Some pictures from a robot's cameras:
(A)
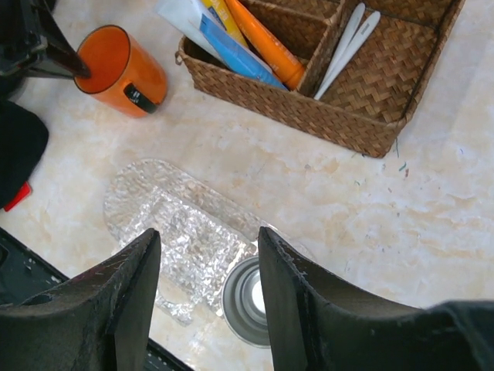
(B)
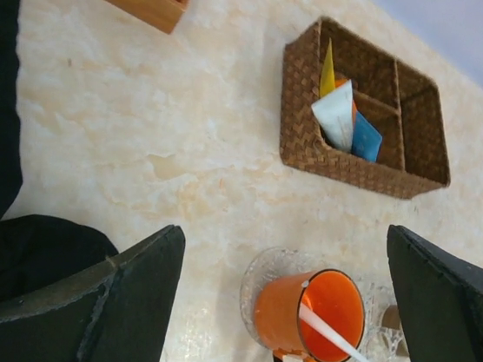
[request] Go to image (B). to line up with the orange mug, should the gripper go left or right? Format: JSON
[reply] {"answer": "right"}
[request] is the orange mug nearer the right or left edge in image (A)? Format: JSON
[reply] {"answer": "left"}
